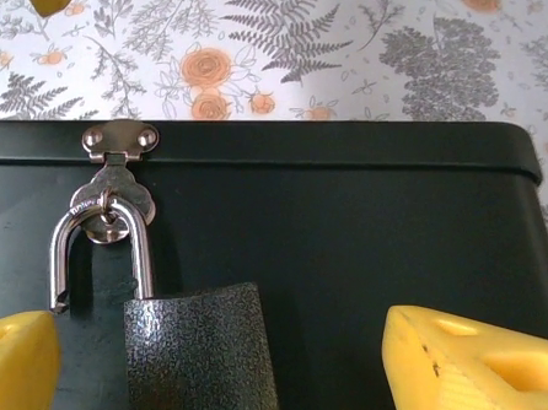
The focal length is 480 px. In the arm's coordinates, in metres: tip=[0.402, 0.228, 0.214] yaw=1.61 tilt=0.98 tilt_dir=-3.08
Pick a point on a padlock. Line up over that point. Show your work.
Padlock: pixel (197, 354)
Going straight down, the gripper lands at: (221, 335)
Error right in the picture ≈ -0.005 m
Error up in the picture ≈ -0.003 m
Picture right, in the arm's axes = (cos(yaw), sin(yaw)) = (cos(1.61), sin(1.61)) = (-0.039, 0.999)
Picture up, in the arm's axes = (-sin(yaw), cos(yaw)) = (-0.999, -0.039)
Move = error right × picture right + error up × picture up = -0.005 × (-0.039, 0.999) + (-0.003) × (-0.999, -0.039) = (0.003, -0.005) m
Target = tip + move = (0.402, 0.228) + (0.003, -0.005) = (0.405, 0.223) m
Length of the move = √(0.003² + (-0.005)²) = 0.006 m
Lined up already (within 0.02 m)? 0.006 < 0.02, so yes
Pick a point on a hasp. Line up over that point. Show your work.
Hasp: pixel (118, 140)
Going straight down, the gripper lands at: (221, 335)
Error right in the picture ≈ -0.029 m
Error up in the picture ≈ 0.057 m
Picture right, in the arm's axes = (cos(yaw), sin(yaw)) = (cos(1.61), sin(1.61)) = (-0.039, 0.999)
Picture up, in the arm's axes = (-sin(yaw), cos(yaw)) = (-0.999, -0.039)
Move = error right × picture right + error up × picture up = -0.029 × (-0.039, 0.999) + 0.057 × (-0.999, -0.039) = (-0.056, -0.031) m
Target = tip + move = (0.402, 0.228) + (-0.056, -0.031) = (0.346, 0.197) m
Length of the move = √((-0.056)² + (-0.031)²) = 0.064 m
Lined up already (within 0.02 m)? 0.064 ≥ 0.02, so no
